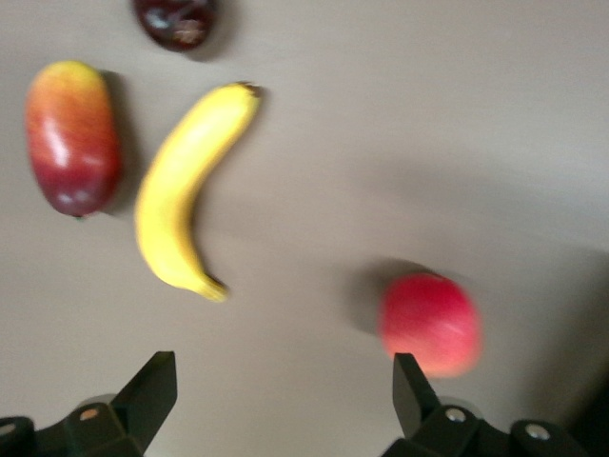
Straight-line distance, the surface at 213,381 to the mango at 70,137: 263 millimeters.
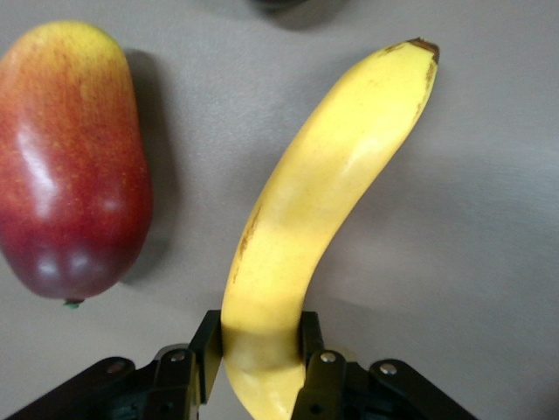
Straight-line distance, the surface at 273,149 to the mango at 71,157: 87 millimeters.
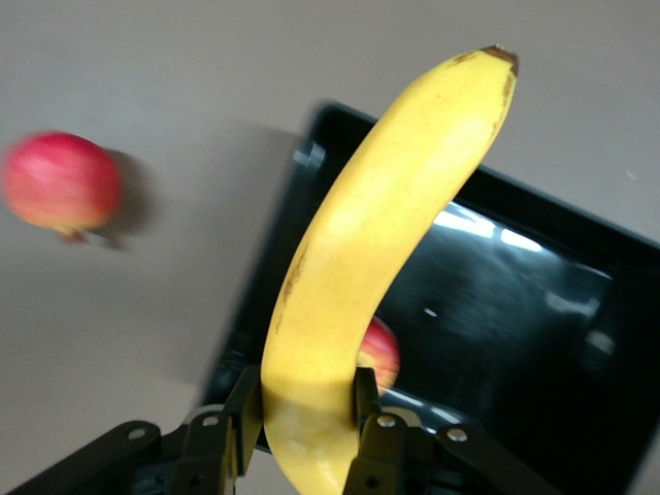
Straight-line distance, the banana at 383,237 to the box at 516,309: 306 millimeters.
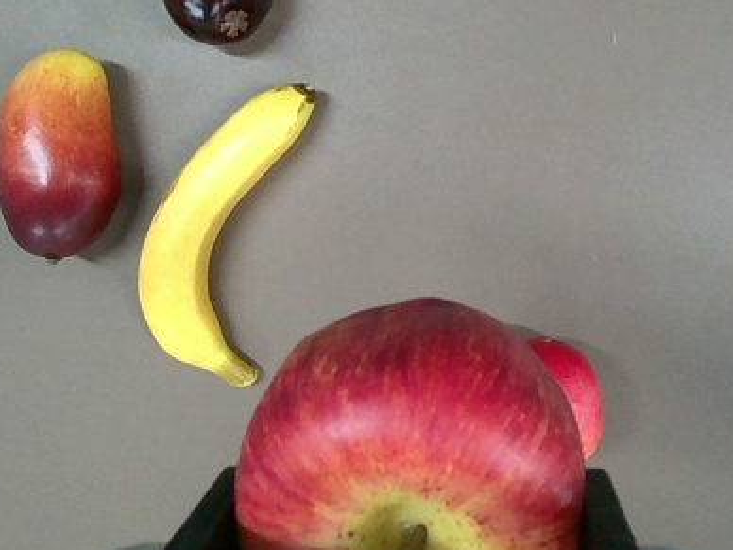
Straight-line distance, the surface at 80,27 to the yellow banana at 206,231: 154 millimeters.
